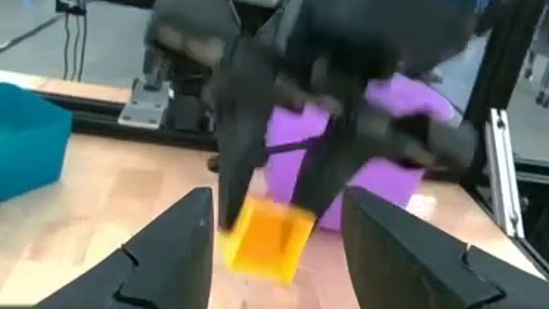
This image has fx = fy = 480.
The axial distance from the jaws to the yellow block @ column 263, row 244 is 12.1 centimetres.
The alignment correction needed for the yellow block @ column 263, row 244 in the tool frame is 0.8 centimetres right and 9.5 centimetres down.
